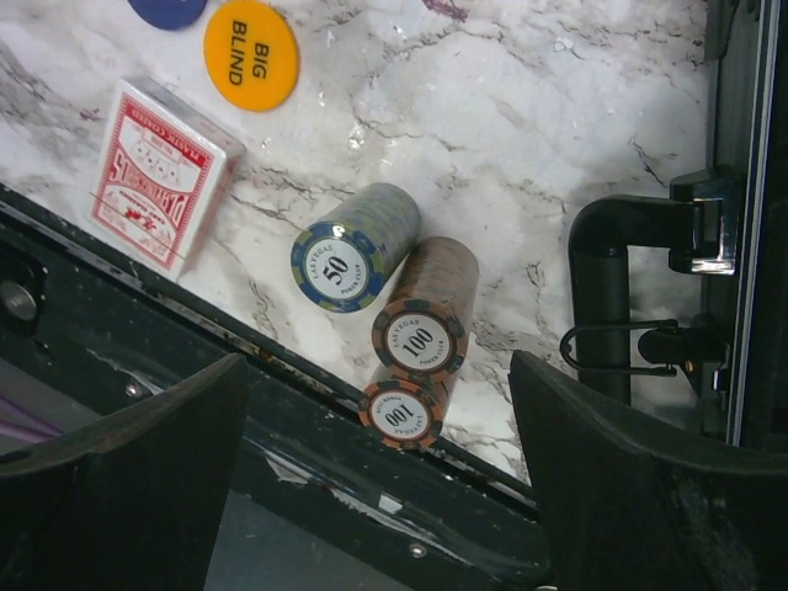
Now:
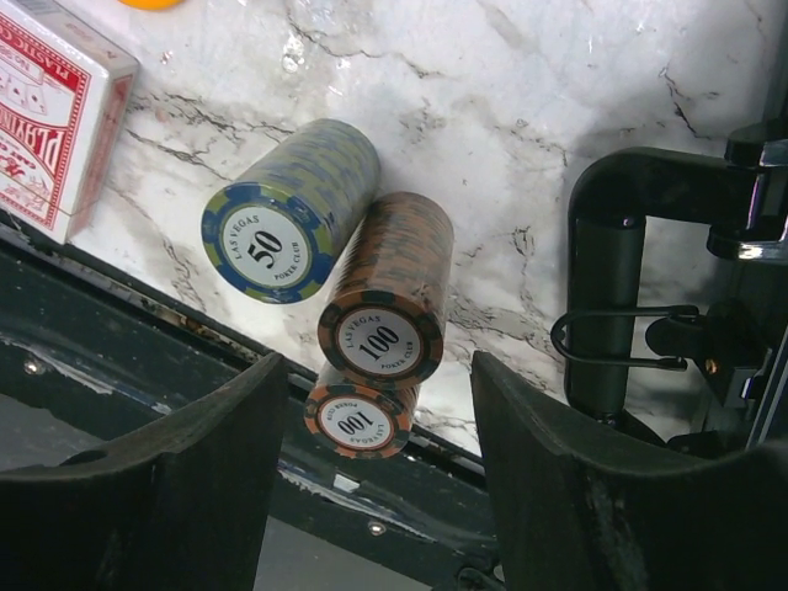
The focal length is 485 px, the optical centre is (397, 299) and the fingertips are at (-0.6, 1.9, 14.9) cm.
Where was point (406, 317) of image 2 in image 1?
[438, 320]
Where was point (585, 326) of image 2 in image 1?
[588, 340]
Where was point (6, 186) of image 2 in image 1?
[141, 237]
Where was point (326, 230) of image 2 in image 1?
[380, 255]
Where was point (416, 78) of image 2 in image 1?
[447, 151]
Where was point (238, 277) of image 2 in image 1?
[314, 292]
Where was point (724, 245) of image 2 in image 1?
[680, 262]
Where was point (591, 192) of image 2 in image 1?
[582, 230]
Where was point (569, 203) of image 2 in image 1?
[568, 241]
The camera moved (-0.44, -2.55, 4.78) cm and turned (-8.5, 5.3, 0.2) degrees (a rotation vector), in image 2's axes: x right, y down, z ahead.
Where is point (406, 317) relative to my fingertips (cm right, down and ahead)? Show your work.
Match in image 1: (438, 320)
Lens distortion: small
Corrected for the turn = (438, 320) rotated by (8.5, -5.3, -0.2) degrees = (393, 248)
Disparity in y = 248 - 317 = -69 px
Pixels from centre = 248 - 299 = -51 px
Depth = (focal length * move down - pixels from centre * move ahead) / disparity = (485 * (-2.55) - (-51) * 4.78) / (-69) = (-1236.75 - (-243.78)) / (-69) = -992.97 / (-69) = 14.4 cm
Right of the camera = (x - centre x) * depth / focal length = (406 - 397) * 14.4 / 485 = 0.3 cm
Down from the camera = (y - centre y) * depth / focal length = (317 - 299) * 14.4 / 485 = 0.5 cm
From the fingertips = (right, down, depth) - fingertips = (0.3, 0.5, 14.4) - (-0.6, 1.9, 14.9) = (0.9, -1.4, -0.5) cm
Between the fingers? maybe
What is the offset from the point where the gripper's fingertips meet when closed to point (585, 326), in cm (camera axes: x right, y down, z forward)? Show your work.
Match in image 1: (588, 340)
Lens distortion: small
Corrected for the turn = (588, 340) rotated by (8.5, -5.3, -0.2) degrees = (538, 267)
Disparity in y = 267 - 326 = -59 px
Pixels from centre = 267 - 299 = -32 px
Depth = (focal length * move down - pixels from centre * move ahead) / disparity = (485 * (-2.55) - (-32) * 4.78) / (-59) = (-1236.75 - (-152.96)) / (-59) = -1083.79 / (-59) = 18.4 cm
Right of the camera = (x - centre x) * depth / focal length = (585 - 397) * 18.4 / 485 = 7.1 cm
Down from the camera = (y - centre y) * depth / focal length = (326 - 299) * 18.4 / 485 = 1.0 cm
From the fingertips = (right, down, depth) - fingertips = (7.1, 1.0, 18.4) - (-0.6, 1.9, 14.9) = (7.7, -0.9, 3.5) cm
Between the fingers? no
